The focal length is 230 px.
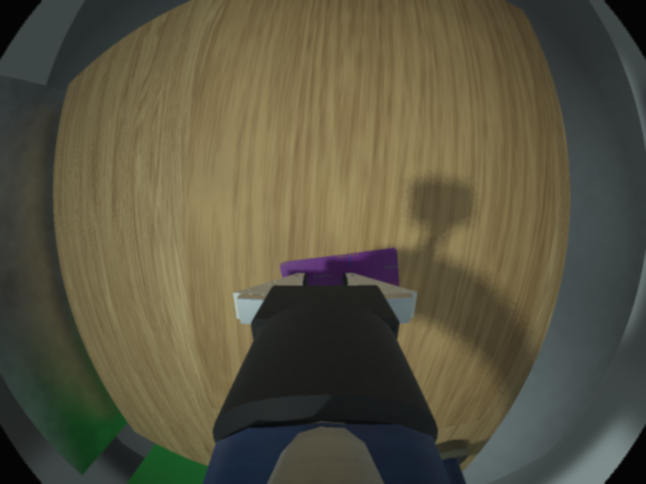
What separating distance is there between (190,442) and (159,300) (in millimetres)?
293

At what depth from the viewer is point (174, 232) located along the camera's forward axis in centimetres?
17.2

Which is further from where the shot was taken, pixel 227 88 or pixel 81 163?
pixel 81 163

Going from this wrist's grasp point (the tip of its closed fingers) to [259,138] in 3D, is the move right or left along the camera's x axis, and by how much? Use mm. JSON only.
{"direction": "left", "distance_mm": 48}

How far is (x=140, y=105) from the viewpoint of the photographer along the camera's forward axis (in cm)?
15.3

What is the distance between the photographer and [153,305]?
188mm

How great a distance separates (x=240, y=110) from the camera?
0.150 meters

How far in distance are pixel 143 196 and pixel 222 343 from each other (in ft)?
0.518

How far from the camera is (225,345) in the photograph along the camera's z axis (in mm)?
186

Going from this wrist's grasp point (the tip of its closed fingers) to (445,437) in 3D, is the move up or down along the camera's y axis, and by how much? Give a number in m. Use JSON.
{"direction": "down", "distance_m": 0.233}

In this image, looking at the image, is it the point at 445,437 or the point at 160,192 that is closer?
the point at 160,192

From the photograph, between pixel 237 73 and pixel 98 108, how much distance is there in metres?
0.219

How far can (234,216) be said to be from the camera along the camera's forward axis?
0.538 ft

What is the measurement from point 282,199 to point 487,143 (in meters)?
0.168

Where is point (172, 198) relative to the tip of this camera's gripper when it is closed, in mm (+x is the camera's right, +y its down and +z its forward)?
(-132, -65, 2)

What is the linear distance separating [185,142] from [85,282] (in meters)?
0.266

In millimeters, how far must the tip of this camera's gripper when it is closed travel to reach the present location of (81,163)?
345

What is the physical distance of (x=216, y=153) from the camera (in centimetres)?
15.7

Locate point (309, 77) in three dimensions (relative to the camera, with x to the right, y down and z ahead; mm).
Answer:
(-10, -124, 142)

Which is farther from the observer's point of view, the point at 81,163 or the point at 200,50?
the point at 81,163

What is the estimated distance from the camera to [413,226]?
0.156m

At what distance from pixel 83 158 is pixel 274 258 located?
30.1 cm

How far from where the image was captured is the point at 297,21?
0.132 meters

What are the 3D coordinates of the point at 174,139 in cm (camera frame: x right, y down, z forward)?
(-13.0, -8.9, 15.8)

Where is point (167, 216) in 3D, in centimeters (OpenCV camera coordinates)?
(-13.7, -2.3, 17.0)
